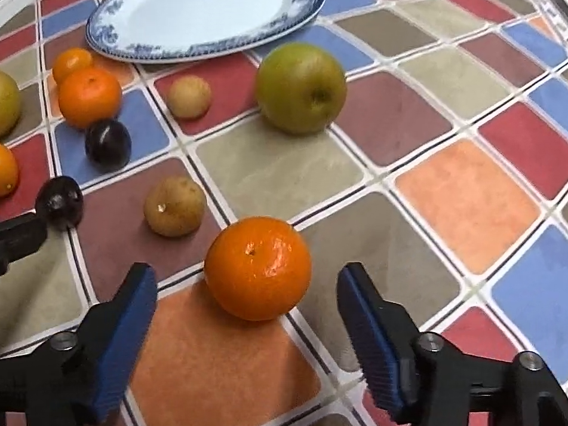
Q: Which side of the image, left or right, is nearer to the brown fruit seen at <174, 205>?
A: left
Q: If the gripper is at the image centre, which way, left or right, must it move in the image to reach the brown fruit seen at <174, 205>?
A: left
